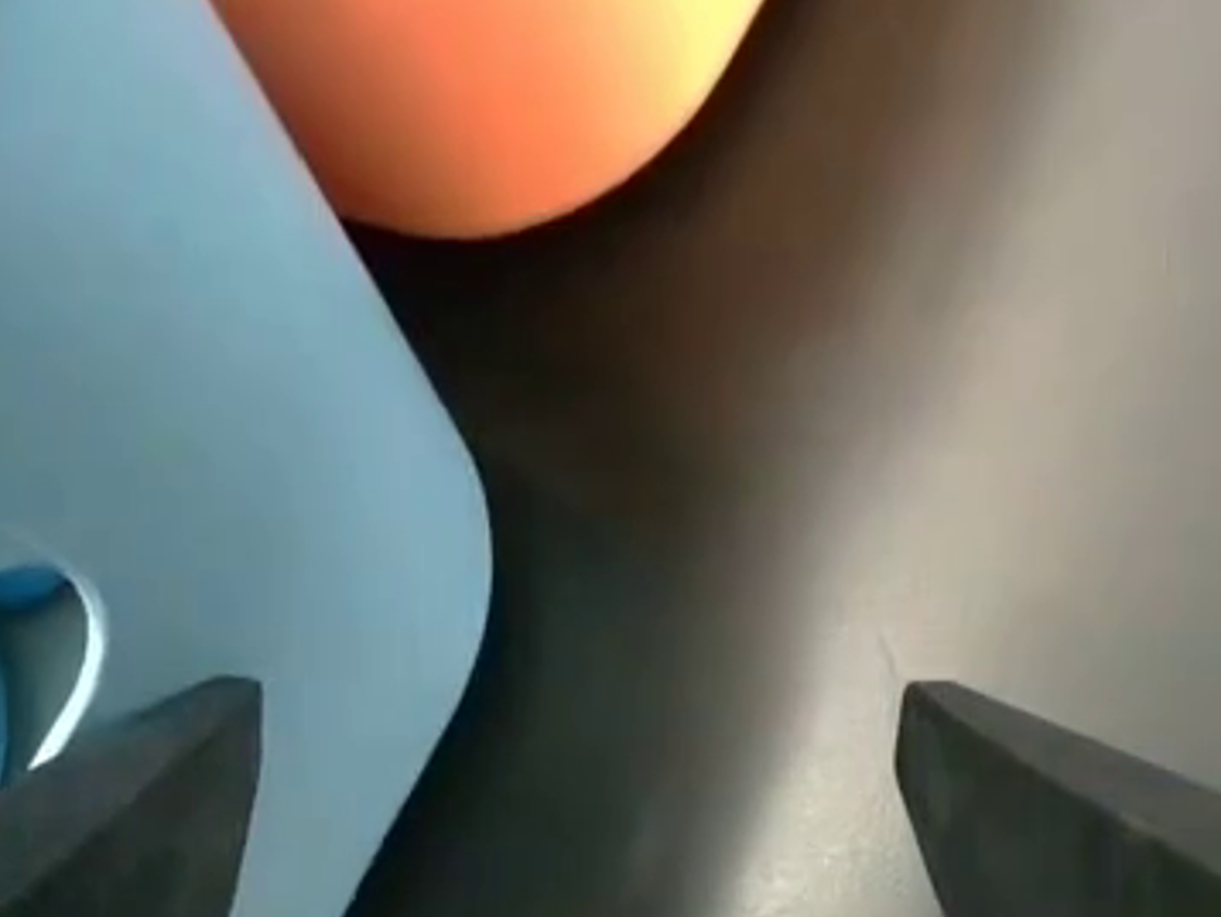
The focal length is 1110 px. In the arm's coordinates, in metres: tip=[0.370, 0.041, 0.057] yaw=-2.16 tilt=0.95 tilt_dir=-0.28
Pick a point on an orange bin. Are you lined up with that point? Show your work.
Orange bin: at (483, 49)
Where the gripper would land if lowered straight down: (686, 845)
Offset right in the picture ~ -0.004 m
Offset up in the picture ~ 0.091 m
Picture right, in the arm's axes = (cos(yaw), sin(yaw)) = (cos(-2.16), sin(-2.16)) = (-0.556, -0.831)
Picture up, in the arm's axes = (-sin(yaw), cos(yaw)) = (0.831, -0.556)
Move = offset right * picture right + offset up * picture up = -0.004 * (-0.556, -0.831) + 0.091 * (0.831, -0.556) = (0.078, -0.047) m
Target = tip + move = (0.370, 0.041) + (0.078, -0.047) = (0.448, -0.006) m
Distance to move = sqrt(0.078**2 + (-0.047)**2) = 0.091 m
Lined up (within 0.02 m)? 0.091 >= 0.02, so no
